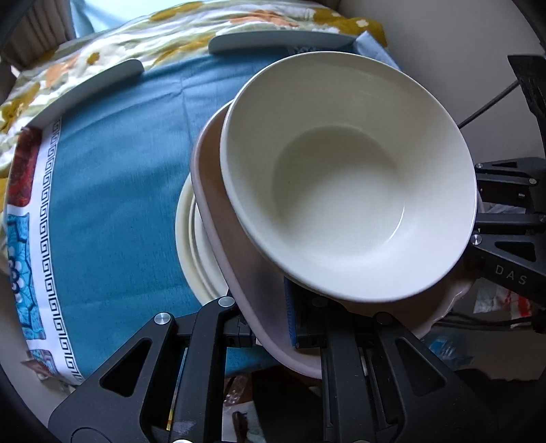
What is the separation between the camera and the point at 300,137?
12.0cm

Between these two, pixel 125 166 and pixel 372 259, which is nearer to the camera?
pixel 372 259

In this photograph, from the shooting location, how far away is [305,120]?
0.382 feet

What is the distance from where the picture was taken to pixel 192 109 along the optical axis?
217 mm

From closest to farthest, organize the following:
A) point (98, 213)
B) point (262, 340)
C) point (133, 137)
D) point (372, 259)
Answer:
point (262, 340) < point (372, 259) < point (98, 213) < point (133, 137)

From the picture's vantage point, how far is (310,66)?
93 millimetres

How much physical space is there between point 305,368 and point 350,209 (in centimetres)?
8.3

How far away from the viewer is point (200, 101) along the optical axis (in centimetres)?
22.2

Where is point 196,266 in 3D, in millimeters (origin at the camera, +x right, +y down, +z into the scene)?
(-54, 41, 136)

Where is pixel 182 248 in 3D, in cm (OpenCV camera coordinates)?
(-6.6, 2.9, 14.0)

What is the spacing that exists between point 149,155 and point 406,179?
0.770 ft

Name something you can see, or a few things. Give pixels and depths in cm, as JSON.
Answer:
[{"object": "white bowl", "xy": [341, 177], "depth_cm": 11.6}, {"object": "pale pink plate", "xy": [218, 217], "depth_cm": 7.8}]

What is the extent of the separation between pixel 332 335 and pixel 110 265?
8.01 inches

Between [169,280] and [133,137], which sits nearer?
[169,280]

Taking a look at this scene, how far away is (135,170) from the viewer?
0.611 ft

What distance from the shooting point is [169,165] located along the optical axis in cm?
19.3

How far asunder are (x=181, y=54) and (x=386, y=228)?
63.1 centimetres

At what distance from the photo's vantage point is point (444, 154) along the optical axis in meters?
0.08
